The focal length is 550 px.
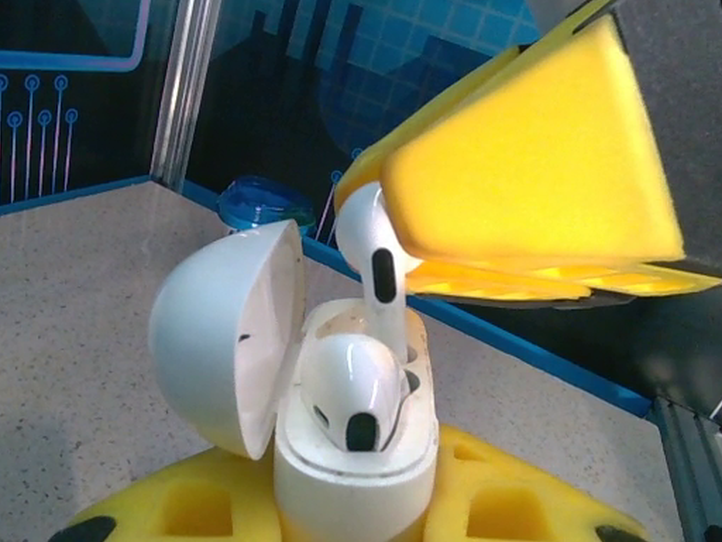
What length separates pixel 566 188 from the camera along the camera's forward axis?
73 mm

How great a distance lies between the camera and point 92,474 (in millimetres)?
333

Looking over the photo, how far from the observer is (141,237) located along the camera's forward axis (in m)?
0.609

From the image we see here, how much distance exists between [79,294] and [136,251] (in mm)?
104

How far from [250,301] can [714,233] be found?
65 millimetres

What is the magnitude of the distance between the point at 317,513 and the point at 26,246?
22.24 inches

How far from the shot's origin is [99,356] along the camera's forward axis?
0.424 m

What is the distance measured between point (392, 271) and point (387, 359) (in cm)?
1.7

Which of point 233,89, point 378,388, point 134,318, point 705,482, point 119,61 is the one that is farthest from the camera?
point 233,89

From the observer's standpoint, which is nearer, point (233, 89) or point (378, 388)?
point (378, 388)

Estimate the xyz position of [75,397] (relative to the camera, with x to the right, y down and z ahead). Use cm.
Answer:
(-20.2, 8.9, 38.1)

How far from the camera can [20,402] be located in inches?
14.19

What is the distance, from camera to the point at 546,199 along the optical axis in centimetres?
7.4

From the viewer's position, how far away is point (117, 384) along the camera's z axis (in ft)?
1.328

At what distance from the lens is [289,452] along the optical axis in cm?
6.2

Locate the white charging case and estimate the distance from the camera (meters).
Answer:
(353, 482), 0.059 meters

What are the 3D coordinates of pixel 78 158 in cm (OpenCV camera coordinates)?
(-35.4, -14.0, 67.0)

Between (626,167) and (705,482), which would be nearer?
(626,167)
